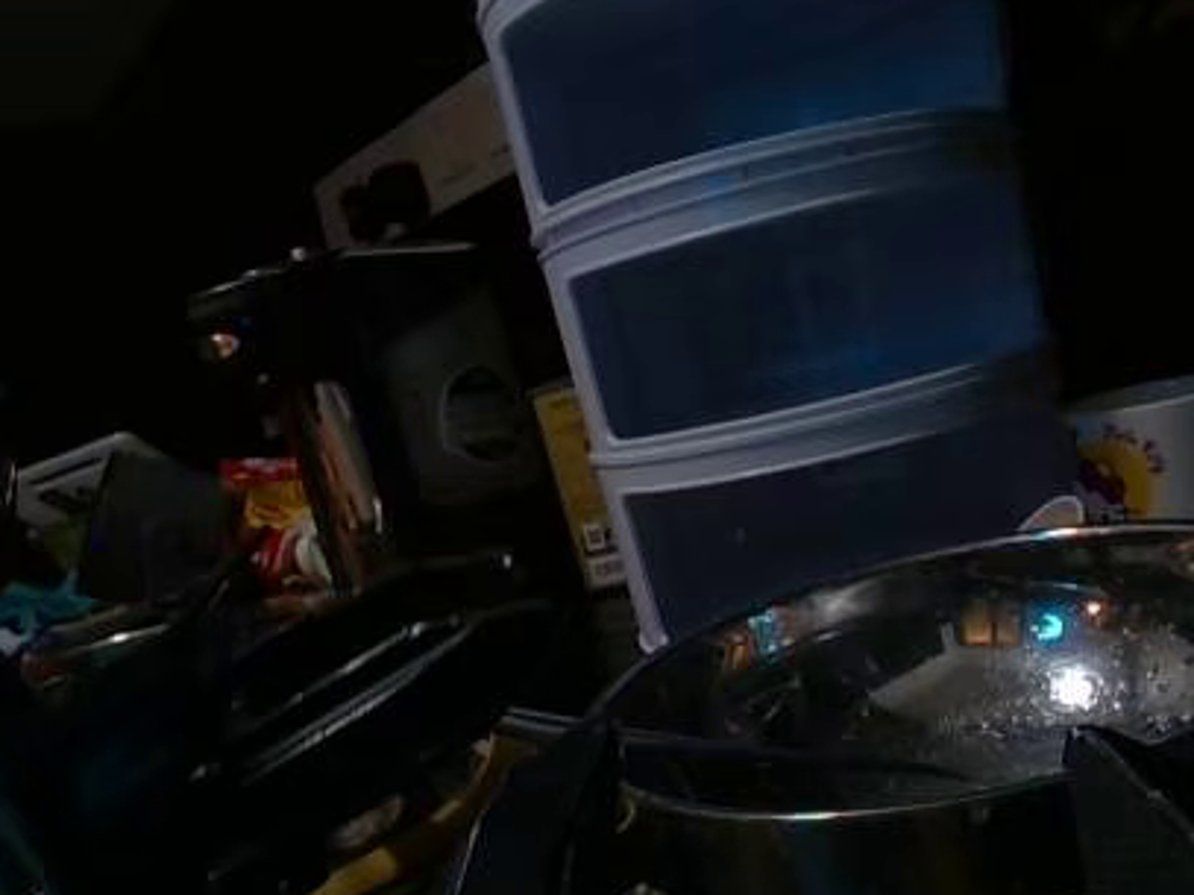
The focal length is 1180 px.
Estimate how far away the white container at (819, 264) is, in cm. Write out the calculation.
Actual size ≈ 22.2 cm
Endpoints: (562, 327), (1021, 215)
Apparent size = √((1021 − 562)² + (327 − 215)²) = 472 px
Distance from the camera = focal length × actual size ÷ apparent size = 1180 × 22.2 ÷ 472 = 55.5 cm
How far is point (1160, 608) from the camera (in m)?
0.28
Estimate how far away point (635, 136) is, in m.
0.52
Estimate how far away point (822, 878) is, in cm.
20.4
